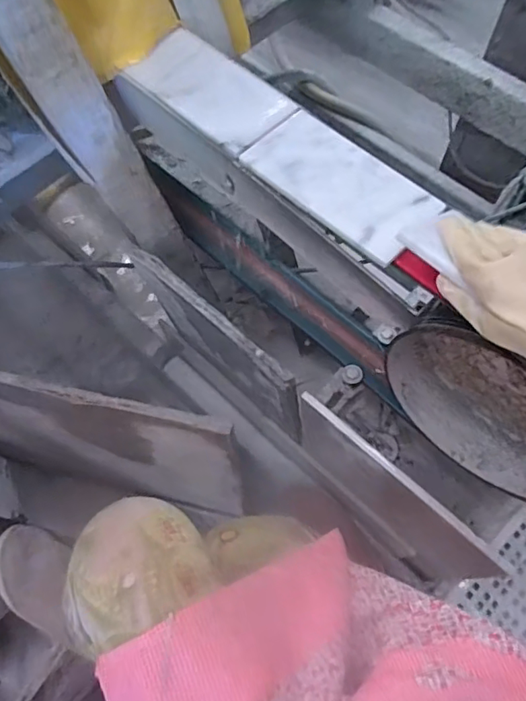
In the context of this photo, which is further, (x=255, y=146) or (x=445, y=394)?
(x=445, y=394)

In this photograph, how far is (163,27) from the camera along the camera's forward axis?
2.142ft

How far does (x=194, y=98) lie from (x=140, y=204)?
0.172 metres

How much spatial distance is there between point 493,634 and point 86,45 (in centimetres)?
72.2

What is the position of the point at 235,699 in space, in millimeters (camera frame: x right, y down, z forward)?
(-18, 228, 350)

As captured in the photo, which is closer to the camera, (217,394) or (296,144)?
(296,144)

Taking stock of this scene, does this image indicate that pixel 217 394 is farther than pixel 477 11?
No

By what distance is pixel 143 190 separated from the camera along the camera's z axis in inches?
28.21

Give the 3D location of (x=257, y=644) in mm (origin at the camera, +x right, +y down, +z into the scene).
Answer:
(-4, 212, 386)

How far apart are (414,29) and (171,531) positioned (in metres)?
1.134

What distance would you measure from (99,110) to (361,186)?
12.54 inches

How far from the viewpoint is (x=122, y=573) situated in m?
0.371

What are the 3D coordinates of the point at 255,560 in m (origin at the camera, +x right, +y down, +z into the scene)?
(-0.008, 0.215, 0.548)

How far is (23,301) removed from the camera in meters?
1.413

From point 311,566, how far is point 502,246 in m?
0.322

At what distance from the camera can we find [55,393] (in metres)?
0.628

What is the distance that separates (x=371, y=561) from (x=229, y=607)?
27.13 inches

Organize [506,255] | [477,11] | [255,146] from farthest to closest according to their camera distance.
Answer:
1. [477,11]
2. [255,146]
3. [506,255]

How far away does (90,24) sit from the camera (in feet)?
2.004

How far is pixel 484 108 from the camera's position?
3.571ft

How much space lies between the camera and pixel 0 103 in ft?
1.895

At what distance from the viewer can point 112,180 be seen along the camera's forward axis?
26.74 inches

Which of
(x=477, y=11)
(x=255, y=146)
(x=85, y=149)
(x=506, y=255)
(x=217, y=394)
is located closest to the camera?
(x=506, y=255)
